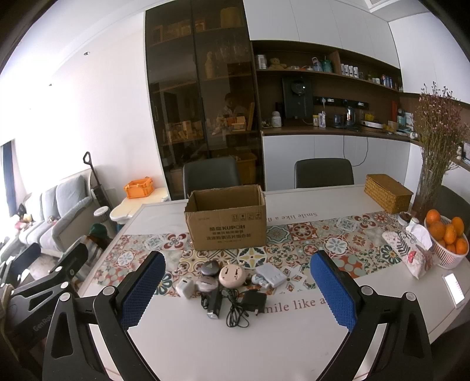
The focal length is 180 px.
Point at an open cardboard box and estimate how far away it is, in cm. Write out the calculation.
Location: (225, 224)
Endpoints: (185, 222), (266, 214)
Span in pixels = √((266 − 185)² + (222 − 214)²) = 81 px
Actual span ≈ 22.8 cm
Distance from the camera = focal length × actual span ÷ span in pixels = 180 × 22.8 ÷ 81 = 50.7 cm
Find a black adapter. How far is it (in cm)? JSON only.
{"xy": [253, 302], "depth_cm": 35.7}
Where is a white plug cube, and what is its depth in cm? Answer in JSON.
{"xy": [184, 288], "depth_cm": 38.2}
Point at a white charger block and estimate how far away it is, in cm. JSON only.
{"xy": [271, 277], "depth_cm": 41.7}
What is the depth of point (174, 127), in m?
1.301
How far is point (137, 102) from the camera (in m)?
1.454
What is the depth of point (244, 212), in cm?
48.7
